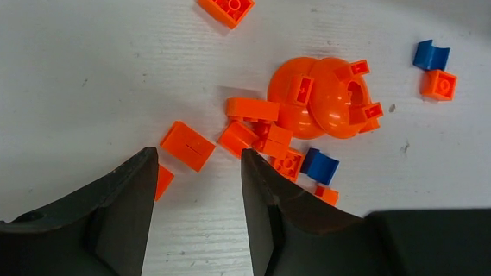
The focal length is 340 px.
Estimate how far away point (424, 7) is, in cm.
21.5
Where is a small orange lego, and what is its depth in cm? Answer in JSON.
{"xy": [183, 143], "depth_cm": 16.5}
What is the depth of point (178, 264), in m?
0.18
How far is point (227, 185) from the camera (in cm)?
18.5
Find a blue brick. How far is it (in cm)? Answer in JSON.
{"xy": [431, 58], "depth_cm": 21.0}
